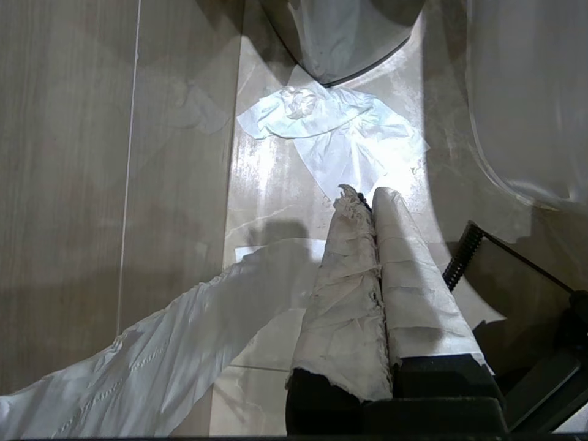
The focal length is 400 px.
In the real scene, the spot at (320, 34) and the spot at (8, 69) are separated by 354 mm, point to point.
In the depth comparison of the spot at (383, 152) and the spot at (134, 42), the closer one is the spot at (134, 42).
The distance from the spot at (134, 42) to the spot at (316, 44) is 245 mm.
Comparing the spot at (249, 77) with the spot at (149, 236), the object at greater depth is the spot at (249, 77).
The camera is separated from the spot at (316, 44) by 480 mm.
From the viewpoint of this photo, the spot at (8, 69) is 197 mm away.
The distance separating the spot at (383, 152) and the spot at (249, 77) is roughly 211 mm.
